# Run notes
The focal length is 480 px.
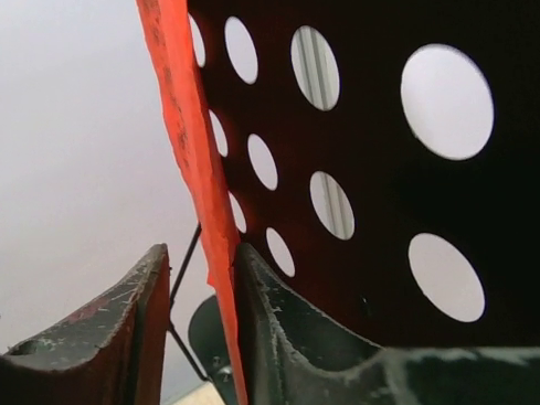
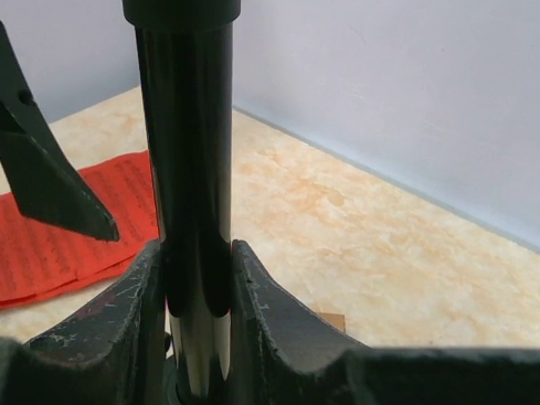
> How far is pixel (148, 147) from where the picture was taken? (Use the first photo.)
That's 71 cm.
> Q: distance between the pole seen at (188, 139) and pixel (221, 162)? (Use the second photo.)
Straight line: 1 cm.
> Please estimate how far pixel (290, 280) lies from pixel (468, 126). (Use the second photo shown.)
Roughly 30 cm.
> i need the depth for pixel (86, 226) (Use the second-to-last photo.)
It's about 69 cm away.
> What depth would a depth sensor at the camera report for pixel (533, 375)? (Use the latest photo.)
4 cm from the camera.
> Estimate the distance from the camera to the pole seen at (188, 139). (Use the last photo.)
Approximately 10 cm.
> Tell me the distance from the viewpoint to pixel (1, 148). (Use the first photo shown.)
It's 59 cm away.
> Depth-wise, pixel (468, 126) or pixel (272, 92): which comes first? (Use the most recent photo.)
Pretty sure it's pixel (468, 126).
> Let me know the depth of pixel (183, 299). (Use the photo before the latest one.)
Pixel (183, 299) sits about 83 cm away.
